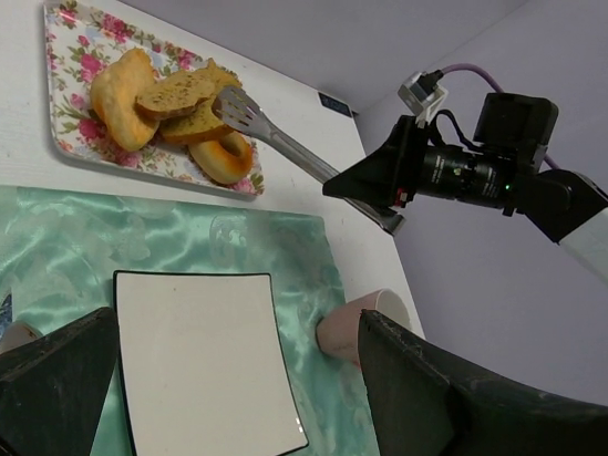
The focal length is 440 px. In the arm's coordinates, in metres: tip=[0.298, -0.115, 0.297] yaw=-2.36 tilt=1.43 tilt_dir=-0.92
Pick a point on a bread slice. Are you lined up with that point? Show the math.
Bread slice: pixel (177, 94)
Going straight down, the gripper lands at: (4, 419)
Offset right in the picture ≈ 0.064 m
Offset up in the picture ≈ 0.338 m
Picture right, in the arm's axes = (cos(yaw), sin(yaw)) = (cos(-2.36), sin(-2.36)) = (-0.710, -0.704)
Picture up, in the arm's axes = (-sin(yaw), cos(yaw)) = (0.704, -0.710)
Move = offset right · picture right + offset up · picture up = 0.064 · (-0.710, -0.704) + 0.338 · (0.704, -0.710) = (0.193, -0.285) m
Goal = tip + move = (0.298, -0.115) + (0.193, -0.285) = (0.491, -0.400) m
Length of the move = √(0.193² + (-0.285)²) = 0.344 m
Lined up (within 0.02 m)? 0.344 ≥ 0.02, so no
